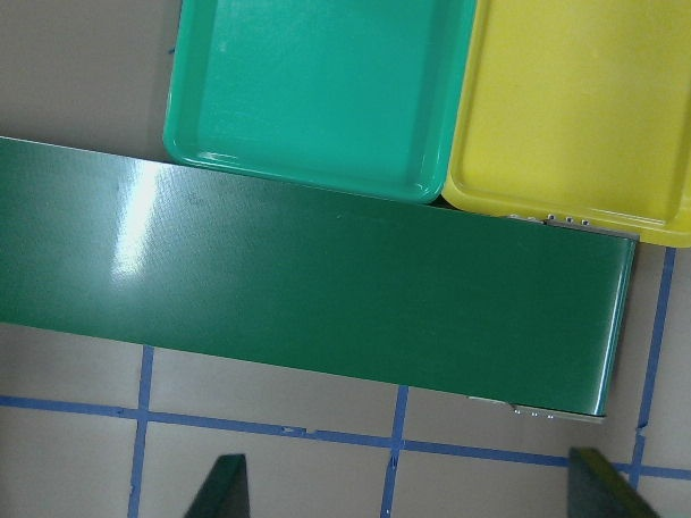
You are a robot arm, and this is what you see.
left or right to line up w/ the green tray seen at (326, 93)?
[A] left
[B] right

[A]

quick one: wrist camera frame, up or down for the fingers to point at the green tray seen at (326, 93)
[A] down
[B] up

[B]

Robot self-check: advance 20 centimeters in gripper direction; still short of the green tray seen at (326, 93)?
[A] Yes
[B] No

[A]

